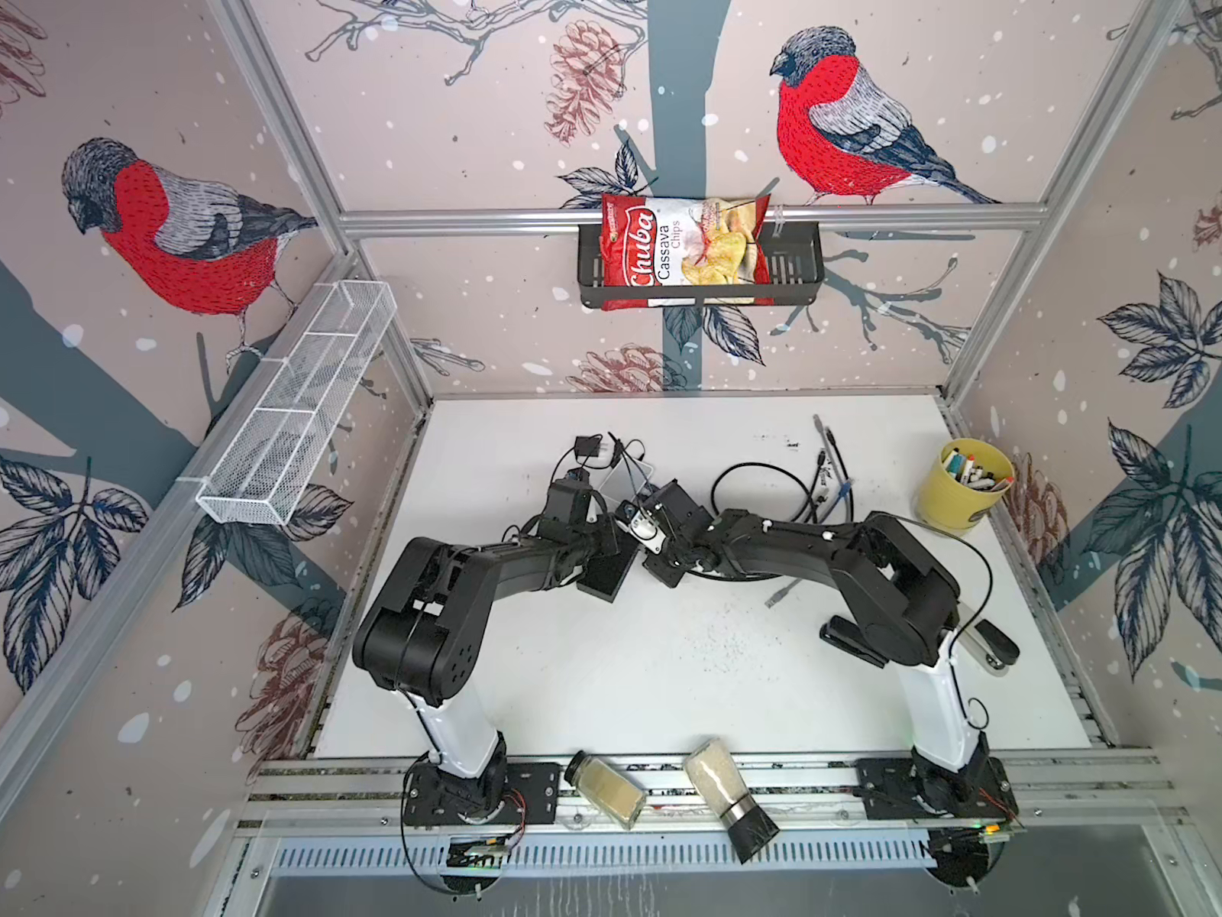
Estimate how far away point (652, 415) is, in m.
1.27
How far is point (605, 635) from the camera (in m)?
0.91
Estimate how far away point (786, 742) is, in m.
0.80
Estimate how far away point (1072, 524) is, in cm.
92.6
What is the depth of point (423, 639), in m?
0.48
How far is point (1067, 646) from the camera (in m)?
0.93
